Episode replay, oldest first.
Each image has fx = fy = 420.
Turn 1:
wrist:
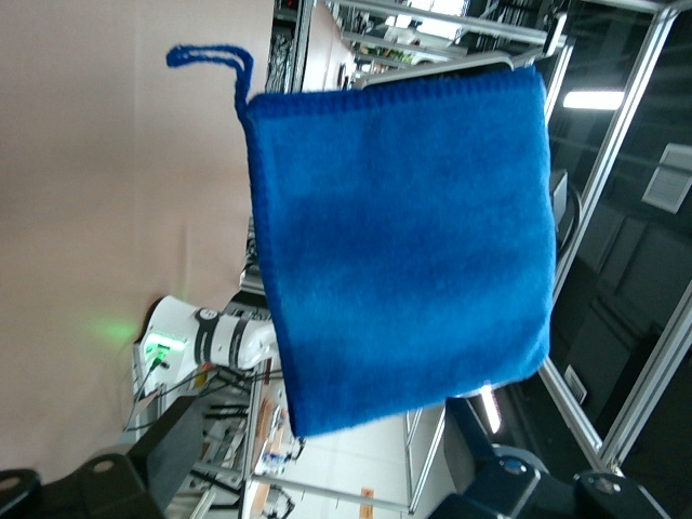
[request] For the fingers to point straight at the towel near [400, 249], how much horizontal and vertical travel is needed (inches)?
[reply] Right by 1.2 inches / up by 2.7 inches
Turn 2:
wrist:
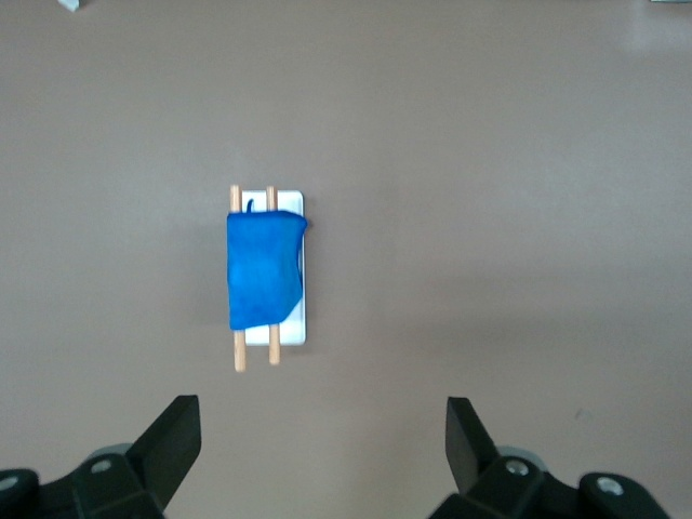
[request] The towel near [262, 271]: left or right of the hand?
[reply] Left
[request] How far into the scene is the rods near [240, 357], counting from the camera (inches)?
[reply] 21.8 inches
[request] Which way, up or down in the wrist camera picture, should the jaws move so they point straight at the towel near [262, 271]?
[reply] Up
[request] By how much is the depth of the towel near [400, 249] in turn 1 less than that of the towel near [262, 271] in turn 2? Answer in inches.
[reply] 14.8 inches
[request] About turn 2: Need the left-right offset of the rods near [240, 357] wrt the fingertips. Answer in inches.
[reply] Left by 5.3 inches
